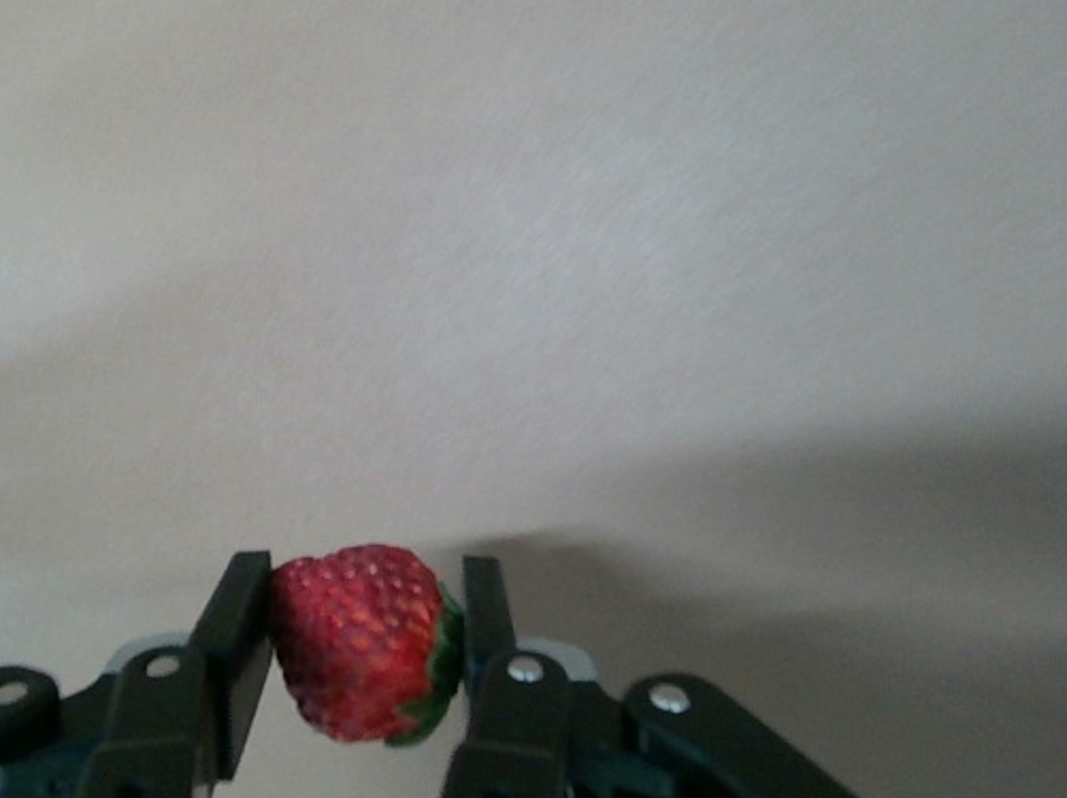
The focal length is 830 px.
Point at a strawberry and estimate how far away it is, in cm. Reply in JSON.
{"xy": [365, 624], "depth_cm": 13.3}
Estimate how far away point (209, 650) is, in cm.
12.4
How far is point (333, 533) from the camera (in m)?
0.226
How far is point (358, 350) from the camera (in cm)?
22.5
